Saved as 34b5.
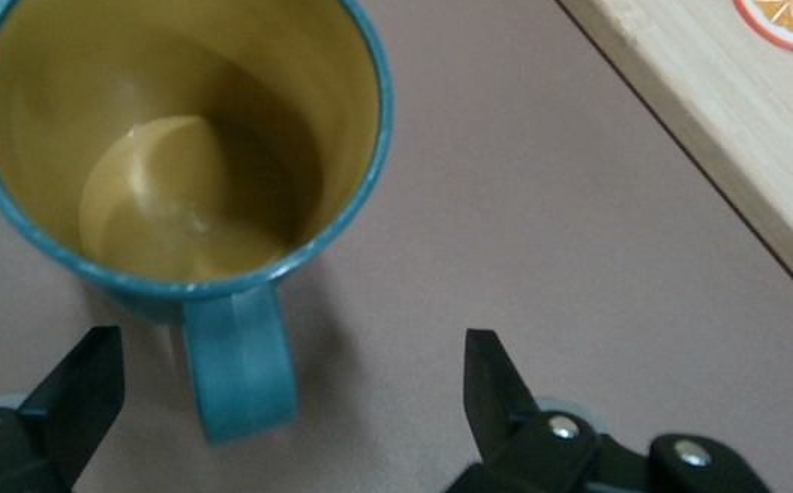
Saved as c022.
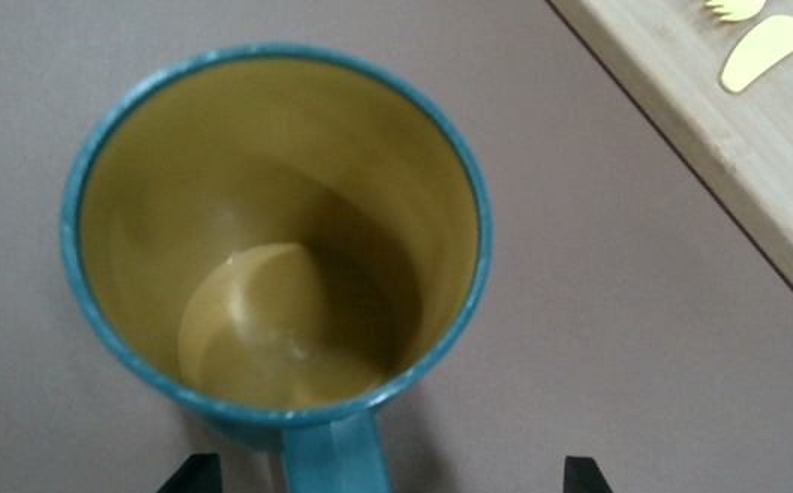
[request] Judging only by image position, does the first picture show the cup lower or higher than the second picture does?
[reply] higher
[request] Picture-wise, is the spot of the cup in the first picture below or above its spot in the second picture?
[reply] above
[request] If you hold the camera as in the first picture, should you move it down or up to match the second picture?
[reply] up
